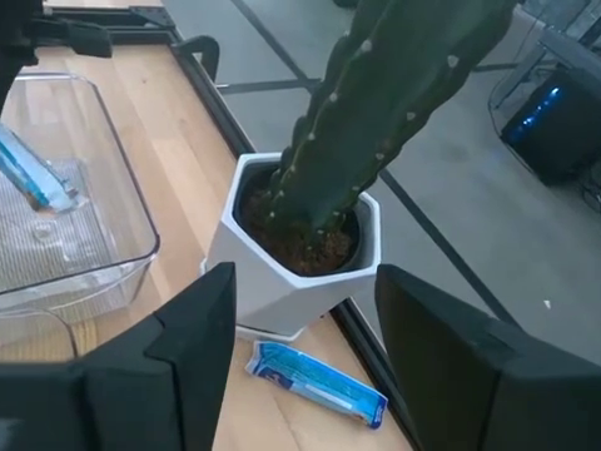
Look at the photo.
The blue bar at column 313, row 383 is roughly 1.4 in across.
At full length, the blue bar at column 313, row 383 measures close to 5.2 in.
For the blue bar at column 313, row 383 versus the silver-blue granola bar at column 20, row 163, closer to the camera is the silver-blue granola bar.
